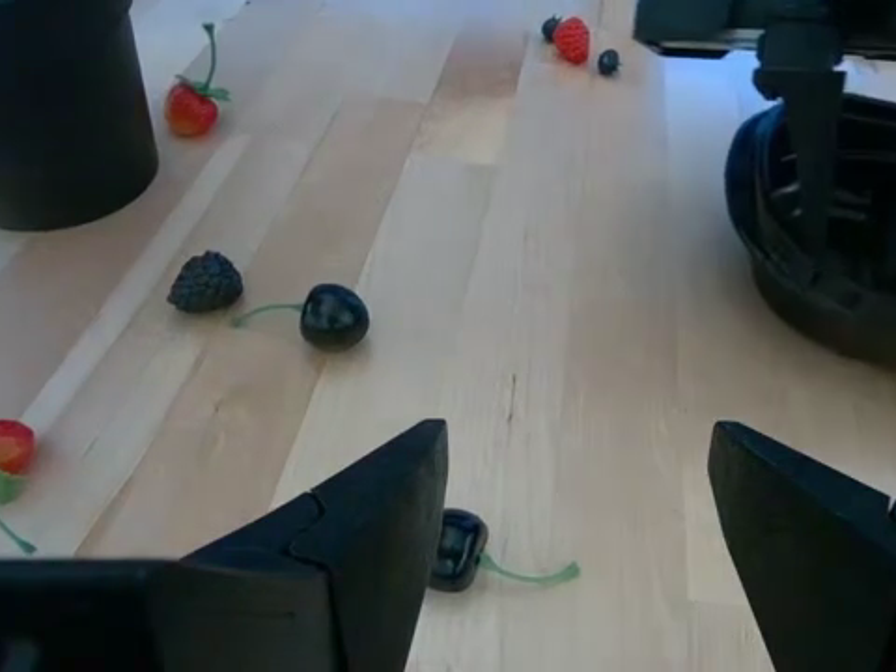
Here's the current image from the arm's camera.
Q1. Counting pixel columns from the left edge, does the small dark berry near (607,60) sit in a higher-numbered column than the blackberry near (202,282)?
A1. yes

Q2. Sorting the red cherry near (191,107) and the small dark berry near (607,60) by pixel x in descending order, which comes first, the red cherry near (191,107) or the small dark berry near (607,60)?
A2. the small dark berry

Q3. If depth is the z coordinate along the optical axis, pointing away from the lens, is the depth of the blackberry near (202,282) higher than that of the small dark berry near (607,60)?
A3. no

Q4. Compared with the spot now at the image centre, does the red cherry near (191,107) slip out of the picture earlier or later when the camera turns left?
A4. later

Q5. Reading the picture as a north-up map, is the blackberry near (202,282) further north than the red cherry near (191,107)?
A5. no

Q6. Between the blackberry near (202,282) and the image centre, which has the smaller pixel x-coordinate, the centre or the object?
A6. the object

